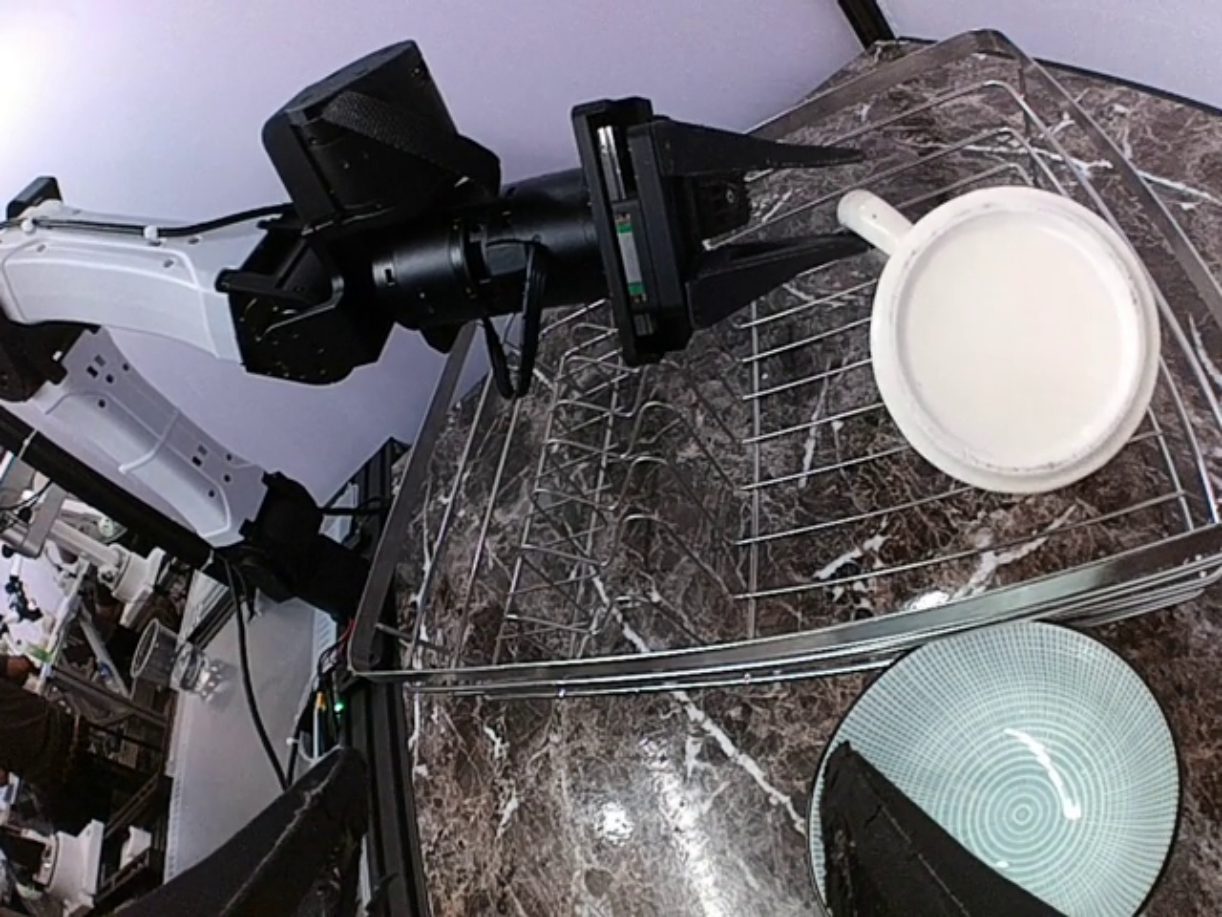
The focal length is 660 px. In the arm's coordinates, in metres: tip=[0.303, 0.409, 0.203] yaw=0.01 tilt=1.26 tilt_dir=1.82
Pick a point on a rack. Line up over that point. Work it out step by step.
Rack: pixel (718, 514)
Where the gripper would land: (893, 855)
Gap right in the picture ≈ -0.059 m
Gap up in the picture ≈ 0.199 m
Picture right, in the arm's axes = (cos(yaw), sin(yaw)) = (cos(0.01), sin(0.01)) = (1.000, 0.010)
Picture up, in the arm's axes = (-sin(yaw), cos(yaw)) = (-0.010, 1.000)
Move = gap right × picture right + gap up × picture up = -0.059 × (1.000, 0.010) + 0.199 × (-0.010, 1.000) = (-0.061, 0.198) m
Goal = tip + move = (0.303, 0.409) + (-0.061, 0.198) = (0.242, 0.607) m
Length of the move = √((-0.061)² + 0.198²) = 0.207 m
Lined up before the move (within 0.02 m)? 0.207 ≥ 0.02, so no
